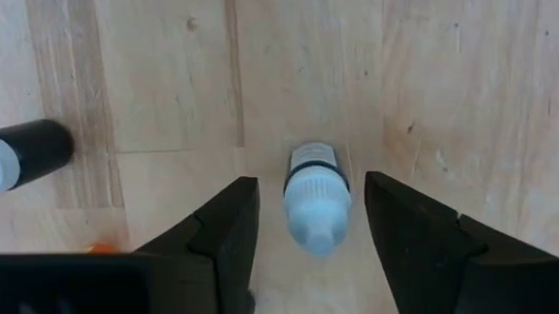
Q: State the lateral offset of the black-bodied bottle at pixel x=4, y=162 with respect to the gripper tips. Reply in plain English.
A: The sideways correction needed to align the end effector with the black-bodied bottle at pixel x=4, y=162 is 8.7 centimetres left.
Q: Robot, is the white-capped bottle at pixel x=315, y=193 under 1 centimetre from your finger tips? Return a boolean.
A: false
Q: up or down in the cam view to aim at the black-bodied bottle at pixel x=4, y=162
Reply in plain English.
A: Seen from the hand camera, aiming at the black-bodied bottle at pixel x=4, y=162 calls for a shift up.
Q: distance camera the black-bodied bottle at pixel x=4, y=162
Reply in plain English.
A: Measured from the camera, the black-bodied bottle at pixel x=4, y=162 is 9.4 centimetres away.
